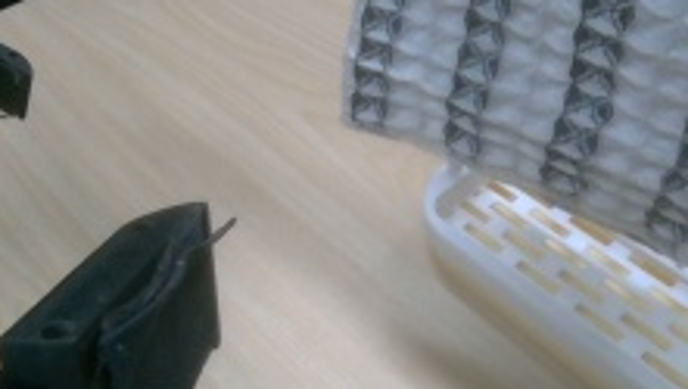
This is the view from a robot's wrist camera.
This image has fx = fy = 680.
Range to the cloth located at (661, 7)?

15.8 centimeters.

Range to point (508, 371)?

26.4 centimeters.

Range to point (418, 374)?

27.0 centimeters.

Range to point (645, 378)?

22.6 centimeters.

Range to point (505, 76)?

19.9 centimeters.

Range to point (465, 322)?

28.4 centimeters.

